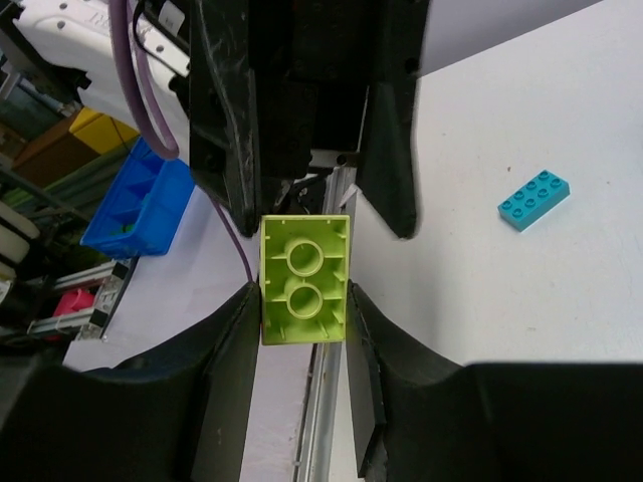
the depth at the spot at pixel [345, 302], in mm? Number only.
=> 142
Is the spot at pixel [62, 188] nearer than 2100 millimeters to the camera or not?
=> no
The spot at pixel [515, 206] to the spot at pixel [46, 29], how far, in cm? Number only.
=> 47.7
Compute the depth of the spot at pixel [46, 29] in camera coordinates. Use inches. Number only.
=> 13.4
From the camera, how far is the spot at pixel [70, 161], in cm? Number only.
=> 389.2
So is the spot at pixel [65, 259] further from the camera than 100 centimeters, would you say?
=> yes
